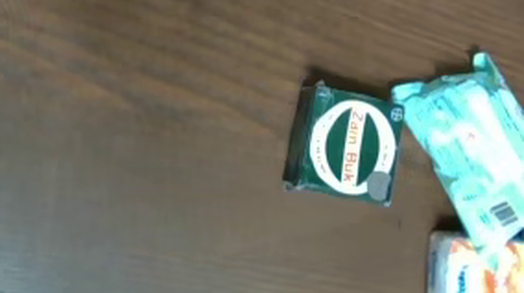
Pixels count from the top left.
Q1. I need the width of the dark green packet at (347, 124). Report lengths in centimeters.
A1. About 6.4 cm across.

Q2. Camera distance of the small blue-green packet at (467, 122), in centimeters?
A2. I'd estimate 37.4 cm.

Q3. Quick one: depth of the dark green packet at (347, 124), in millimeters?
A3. It's roughly 358 mm from the lens.

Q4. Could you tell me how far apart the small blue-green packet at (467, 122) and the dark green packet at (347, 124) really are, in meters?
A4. Looks like 0.080 m.

